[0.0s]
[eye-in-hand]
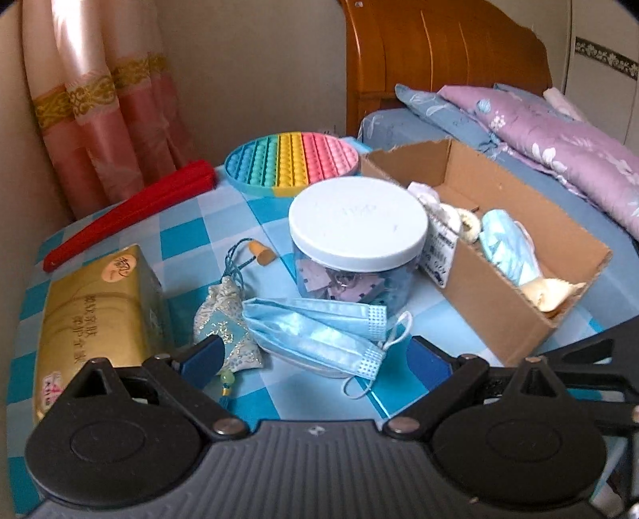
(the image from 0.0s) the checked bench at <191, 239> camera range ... 303 mm
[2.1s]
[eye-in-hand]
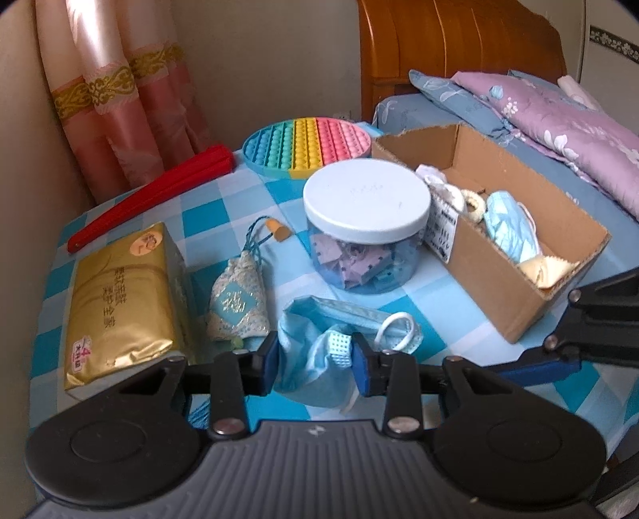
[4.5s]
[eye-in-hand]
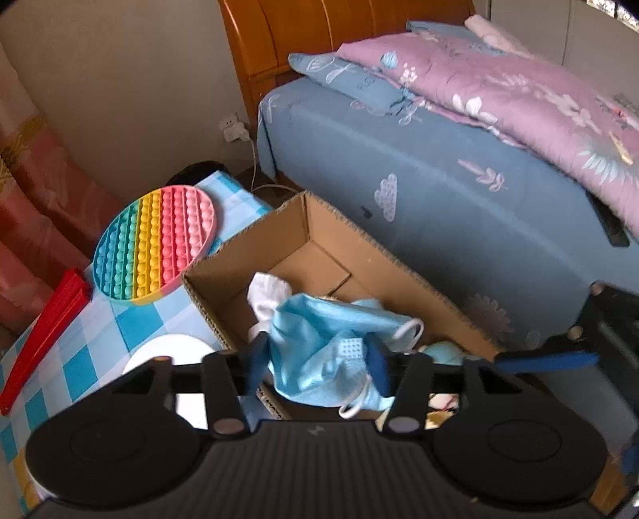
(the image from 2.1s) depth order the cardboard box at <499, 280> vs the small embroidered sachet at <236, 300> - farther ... The small embroidered sachet
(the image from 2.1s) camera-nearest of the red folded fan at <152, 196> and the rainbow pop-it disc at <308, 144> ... The red folded fan
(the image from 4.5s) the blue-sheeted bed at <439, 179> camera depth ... 542 mm
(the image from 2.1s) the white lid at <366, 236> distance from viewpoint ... 193 mm
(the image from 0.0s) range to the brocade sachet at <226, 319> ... 200 mm
